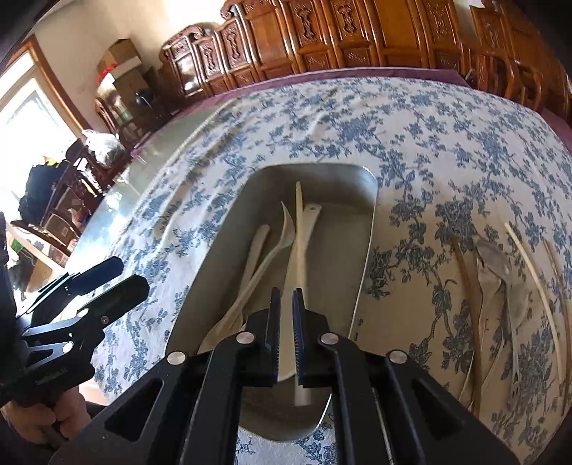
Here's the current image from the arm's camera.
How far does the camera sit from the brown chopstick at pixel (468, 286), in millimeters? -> I'd estimate 135 mm.
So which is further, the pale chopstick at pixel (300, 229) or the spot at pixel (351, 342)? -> The pale chopstick at pixel (300, 229), it's more distant.
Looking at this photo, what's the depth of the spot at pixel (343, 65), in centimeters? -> Approximately 85.1 cm.
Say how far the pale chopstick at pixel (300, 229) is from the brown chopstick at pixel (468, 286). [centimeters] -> roughly 16.4 cm
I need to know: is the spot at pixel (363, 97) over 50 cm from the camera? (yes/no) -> No.
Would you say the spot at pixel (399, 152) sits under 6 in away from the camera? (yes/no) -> No.
